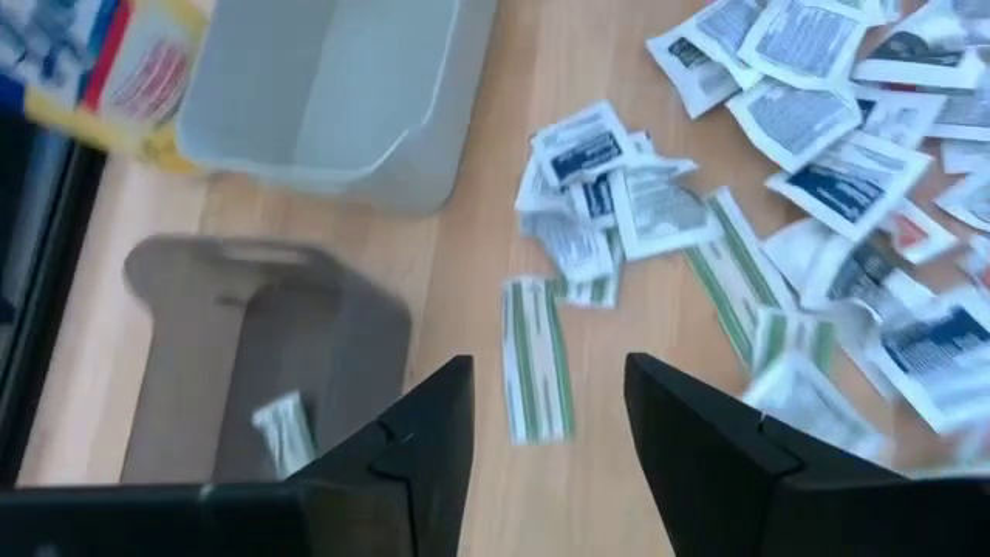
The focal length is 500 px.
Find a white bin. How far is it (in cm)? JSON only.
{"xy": [328, 102], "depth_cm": 33.9}
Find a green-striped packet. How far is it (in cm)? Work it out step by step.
Position in the image: (534, 355)
Edge pixels: (528, 278), (542, 441)
Span in pixels = sqrt((542 - 528)^2 + (441 - 278)^2) = 164 px
Real span: about 8.7 cm
Depth = focal length * real span / span in pixels = 500 * 8.7 / 164 = 26.5 cm
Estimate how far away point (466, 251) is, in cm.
29.3
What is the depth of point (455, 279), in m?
0.292
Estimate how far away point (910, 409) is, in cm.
21.5
